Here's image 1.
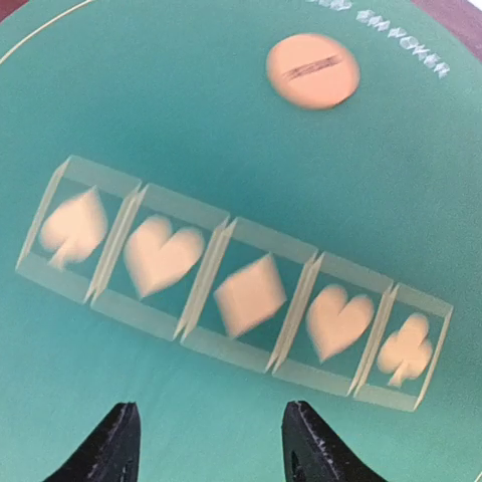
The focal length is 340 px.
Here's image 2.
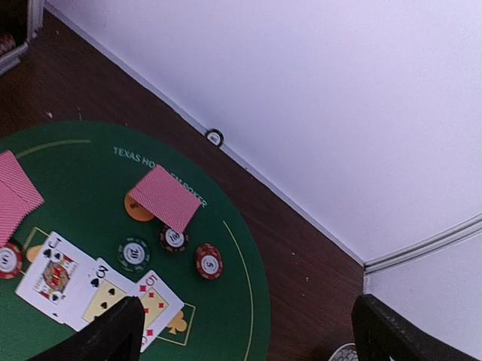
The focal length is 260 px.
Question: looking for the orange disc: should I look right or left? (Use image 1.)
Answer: right

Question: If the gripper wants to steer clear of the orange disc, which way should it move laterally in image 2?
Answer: right

